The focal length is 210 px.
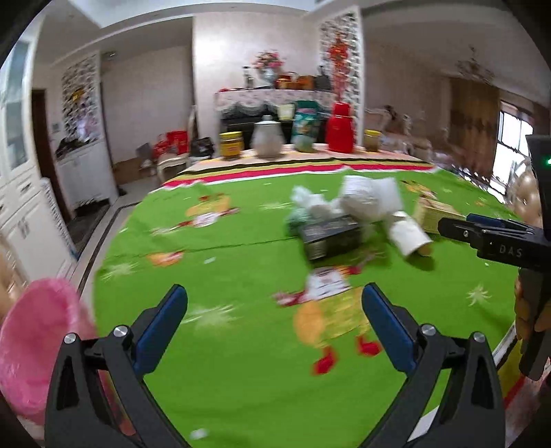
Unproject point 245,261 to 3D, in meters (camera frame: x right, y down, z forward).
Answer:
(-0.043, 0.048, 0.299)

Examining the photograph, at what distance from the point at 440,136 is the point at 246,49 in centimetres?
445.7

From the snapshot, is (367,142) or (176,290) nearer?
(176,290)

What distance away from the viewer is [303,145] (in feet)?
2.860

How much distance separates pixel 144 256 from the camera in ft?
0.996

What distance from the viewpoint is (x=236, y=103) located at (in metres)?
2.133

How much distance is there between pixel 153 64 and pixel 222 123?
2.260 m

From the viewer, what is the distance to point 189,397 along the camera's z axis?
134 mm

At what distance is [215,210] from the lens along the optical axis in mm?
438

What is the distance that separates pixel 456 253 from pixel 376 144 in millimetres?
810

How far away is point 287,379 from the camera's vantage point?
0.156 metres

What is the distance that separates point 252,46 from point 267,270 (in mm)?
3044

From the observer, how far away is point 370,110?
9.707 feet

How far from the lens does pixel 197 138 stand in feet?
8.194

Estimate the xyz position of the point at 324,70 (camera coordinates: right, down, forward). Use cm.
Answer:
(70.9, -225.1, 238.0)

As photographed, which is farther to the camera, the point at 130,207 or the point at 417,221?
the point at 130,207

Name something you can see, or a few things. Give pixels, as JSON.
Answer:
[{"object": "pink-lined bin", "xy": [37, 344]}]

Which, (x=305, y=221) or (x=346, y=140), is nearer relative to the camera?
(x=305, y=221)
